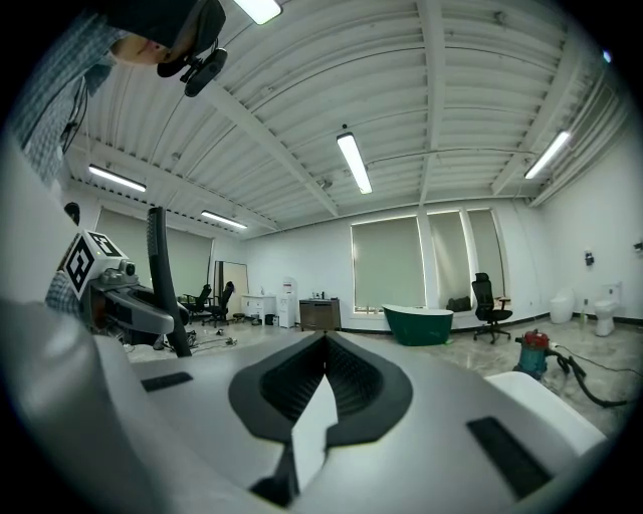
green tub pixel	(x=423, y=324)
